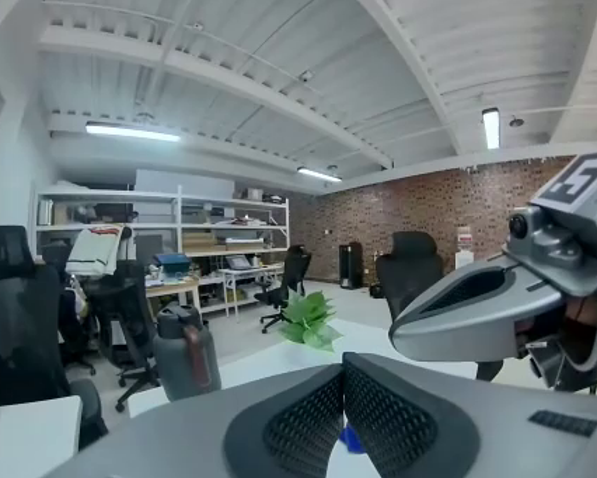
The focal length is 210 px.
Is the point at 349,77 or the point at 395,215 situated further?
the point at 395,215

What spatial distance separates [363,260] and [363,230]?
70.7 centimetres

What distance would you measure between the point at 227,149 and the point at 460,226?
445.3 centimetres

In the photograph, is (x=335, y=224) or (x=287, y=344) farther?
(x=335, y=224)

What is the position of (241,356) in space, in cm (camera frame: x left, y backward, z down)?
(60.6, -197.7, 117.2)

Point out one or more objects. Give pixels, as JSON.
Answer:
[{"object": "blue cloth", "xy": [351, 436]}]

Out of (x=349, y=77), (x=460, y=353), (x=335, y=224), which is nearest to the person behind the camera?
(x=460, y=353)

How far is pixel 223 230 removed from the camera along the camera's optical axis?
3.56 m

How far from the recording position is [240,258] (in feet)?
11.21

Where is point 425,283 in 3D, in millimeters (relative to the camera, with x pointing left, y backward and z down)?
(-747, -1093, 267)

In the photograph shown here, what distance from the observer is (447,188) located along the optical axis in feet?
11.33

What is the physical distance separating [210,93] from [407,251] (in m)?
2.75

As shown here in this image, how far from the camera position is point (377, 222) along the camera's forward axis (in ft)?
15.00

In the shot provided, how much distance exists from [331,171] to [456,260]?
125.95 inches

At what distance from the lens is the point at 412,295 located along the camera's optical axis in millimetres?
1081

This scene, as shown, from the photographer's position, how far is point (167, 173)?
13.058 feet

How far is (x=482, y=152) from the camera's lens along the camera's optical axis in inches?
112.32

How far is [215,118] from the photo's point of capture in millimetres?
2818
